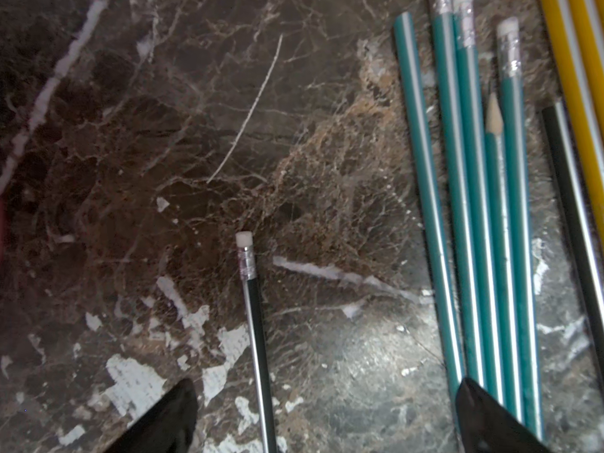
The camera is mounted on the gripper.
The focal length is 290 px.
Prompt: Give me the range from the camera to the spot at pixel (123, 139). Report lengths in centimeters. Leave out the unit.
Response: 14.3

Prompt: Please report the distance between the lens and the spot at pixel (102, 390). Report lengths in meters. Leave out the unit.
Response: 0.167

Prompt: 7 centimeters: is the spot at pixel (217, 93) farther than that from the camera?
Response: yes

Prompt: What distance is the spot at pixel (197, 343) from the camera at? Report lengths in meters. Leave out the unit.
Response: 0.152

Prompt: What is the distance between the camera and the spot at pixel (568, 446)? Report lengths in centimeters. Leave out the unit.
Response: 12.6

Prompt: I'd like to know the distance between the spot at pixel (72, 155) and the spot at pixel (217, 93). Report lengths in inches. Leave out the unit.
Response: 3.1

